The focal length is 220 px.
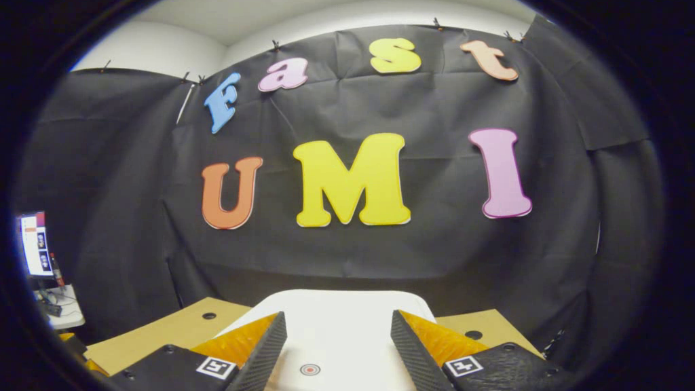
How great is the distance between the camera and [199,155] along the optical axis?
83.5cm

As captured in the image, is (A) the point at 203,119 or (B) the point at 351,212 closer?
(B) the point at 351,212

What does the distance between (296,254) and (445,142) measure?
24.41 inches

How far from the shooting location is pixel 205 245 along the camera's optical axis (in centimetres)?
74.7

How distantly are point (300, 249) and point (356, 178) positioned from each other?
31.2 centimetres

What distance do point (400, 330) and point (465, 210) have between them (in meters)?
0.532

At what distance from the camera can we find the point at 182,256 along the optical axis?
2.528 ft

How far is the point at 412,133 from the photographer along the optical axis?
24.80 inches

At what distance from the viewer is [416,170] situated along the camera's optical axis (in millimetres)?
612

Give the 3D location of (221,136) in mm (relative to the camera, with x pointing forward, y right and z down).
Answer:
(817, -550, -319)

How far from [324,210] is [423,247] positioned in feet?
1.056

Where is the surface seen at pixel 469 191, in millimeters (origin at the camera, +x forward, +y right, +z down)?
(556, 350, -24)

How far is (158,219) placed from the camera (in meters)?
0.760

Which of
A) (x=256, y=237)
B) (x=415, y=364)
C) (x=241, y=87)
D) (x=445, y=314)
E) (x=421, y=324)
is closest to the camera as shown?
(x=415, y=364)

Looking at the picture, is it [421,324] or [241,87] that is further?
[241,87]

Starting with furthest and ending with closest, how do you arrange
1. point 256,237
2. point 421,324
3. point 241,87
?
point 241,87, point 256,237, point 421,324

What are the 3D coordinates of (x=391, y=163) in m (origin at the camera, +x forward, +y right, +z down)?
(0.632, 0.132, -0.108)

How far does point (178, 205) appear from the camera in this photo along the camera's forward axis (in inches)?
31.42

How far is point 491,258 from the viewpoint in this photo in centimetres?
51.7

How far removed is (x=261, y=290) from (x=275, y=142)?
0.616m

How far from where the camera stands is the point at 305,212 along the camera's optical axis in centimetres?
68.2

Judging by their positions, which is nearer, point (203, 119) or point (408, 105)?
point (408, 105)

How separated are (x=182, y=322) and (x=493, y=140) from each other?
1.249 metres
